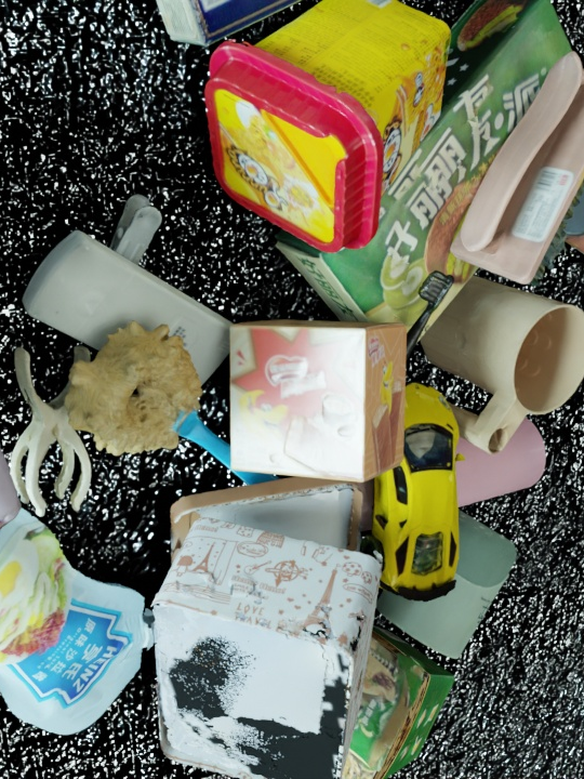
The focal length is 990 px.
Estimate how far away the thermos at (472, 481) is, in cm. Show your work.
Edge pixels: (361, 506), (546, 453)
Actual size across the line of sight ≈ 15.2 cm
Size in the image = √((546 - 361)² + (506 - 453)²) = 192 px
Distance from the camera = focal length × actual size / size in the image = 990 × 15.2 / 192 = 78.4 cm
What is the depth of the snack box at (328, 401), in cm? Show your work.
Edge pixels: (230, 401), (404, 401)
Actual size across the line of sight ≈ 11.2 cm
Size in the image = 404 - 230 = 174 px
Distance from the camera = focal length × actual size / size in the image = 990 × 11.2 / 174 = 63.7 cm
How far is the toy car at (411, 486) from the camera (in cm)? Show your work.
Edge pixels: (414, 383), (414, 599)
Actual size across the line of sight ≈ 15.4 cm
Size in the image = 599 - 383 = 216 px
Distance from the camera = focal length × actual size / size in the image = 990 × 15.4 / 216 = 70.6 cm
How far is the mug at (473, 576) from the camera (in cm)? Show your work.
Edge pixels: (482, 523), (411, 638)
Actual size across the line of sight ≈ 11.4 cm
Size in the image = √((482 - 411)² + (638 - 523)²) = 135 px
Distance from the camera = focal length × actual size / size in the image = 990 × 11.4 / 135 = 83.6 cm
